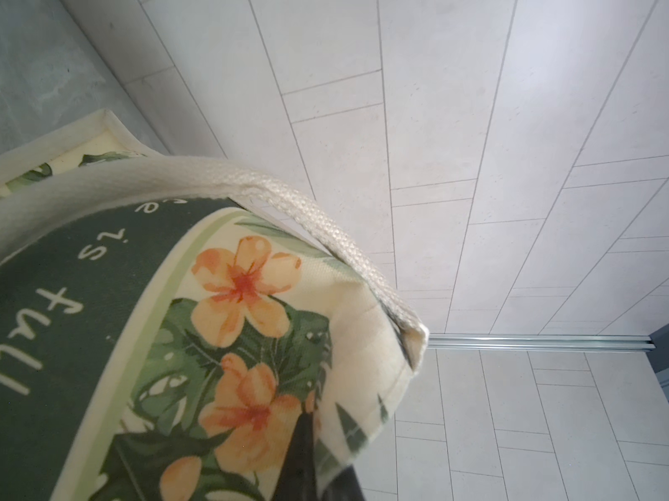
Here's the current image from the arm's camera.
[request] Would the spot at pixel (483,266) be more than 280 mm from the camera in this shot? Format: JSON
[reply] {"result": true}
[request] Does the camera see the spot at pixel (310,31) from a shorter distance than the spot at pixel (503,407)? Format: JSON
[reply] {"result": true}
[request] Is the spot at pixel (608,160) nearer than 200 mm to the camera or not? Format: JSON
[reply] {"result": false}
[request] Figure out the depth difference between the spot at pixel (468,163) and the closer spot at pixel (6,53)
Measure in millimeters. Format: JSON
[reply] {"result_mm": 190}
